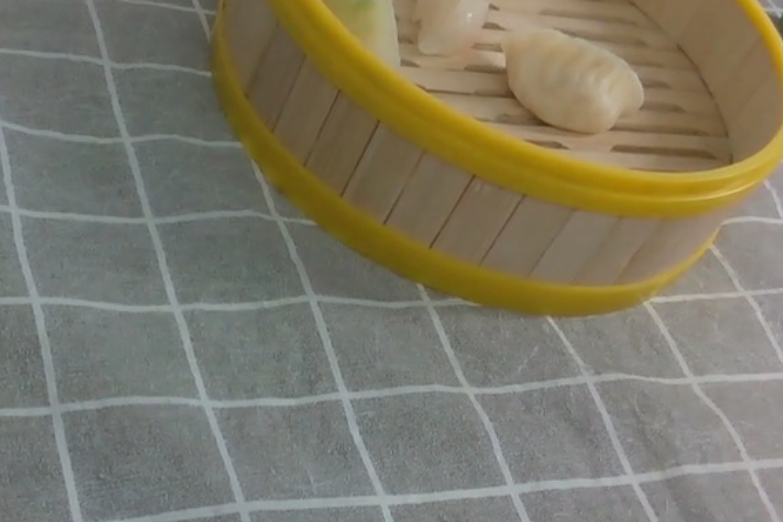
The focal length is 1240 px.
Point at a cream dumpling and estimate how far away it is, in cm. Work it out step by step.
Pixel: (573, 83)
Edge pixels: (505, 61), (640, 107)
Span in pixels = √((640 - 505)² + (107 - 61)²) = 143 px
Real span ≈ 5.7 cm
Distance from the camera = focal length · real span / span in pixels = 1240 · 5.7 / 143 = 49.4 cm
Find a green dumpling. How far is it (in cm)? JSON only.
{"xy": [362, 2], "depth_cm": 46.9}
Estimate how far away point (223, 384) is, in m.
0.399
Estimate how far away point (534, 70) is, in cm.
48.5
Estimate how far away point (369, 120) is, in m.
0.420
